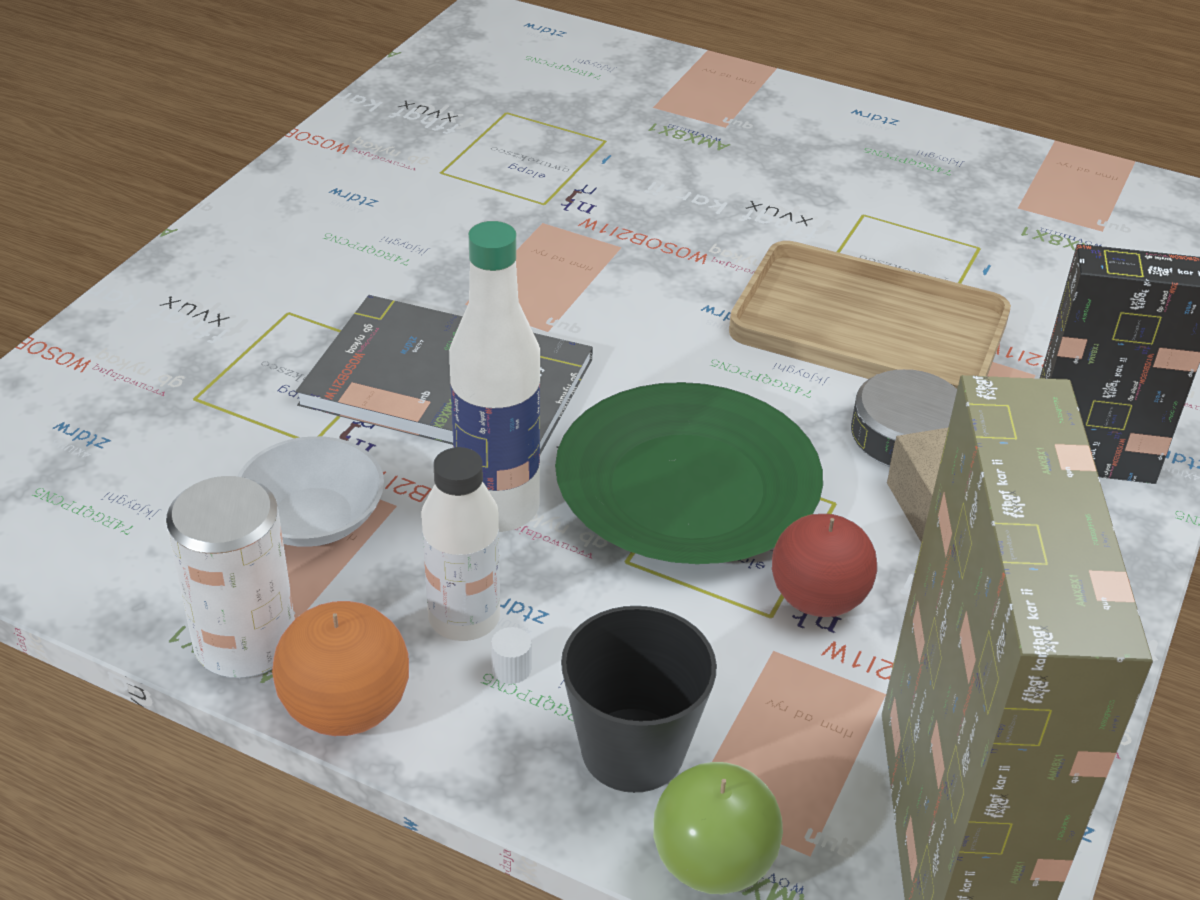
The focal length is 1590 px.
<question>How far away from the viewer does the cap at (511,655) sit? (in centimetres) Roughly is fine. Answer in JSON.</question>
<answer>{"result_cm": 100}</answer>
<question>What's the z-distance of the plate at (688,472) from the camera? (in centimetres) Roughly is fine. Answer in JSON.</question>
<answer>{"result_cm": 116}</answer>
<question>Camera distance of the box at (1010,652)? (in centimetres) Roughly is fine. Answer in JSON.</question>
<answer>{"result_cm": 70}</answer>
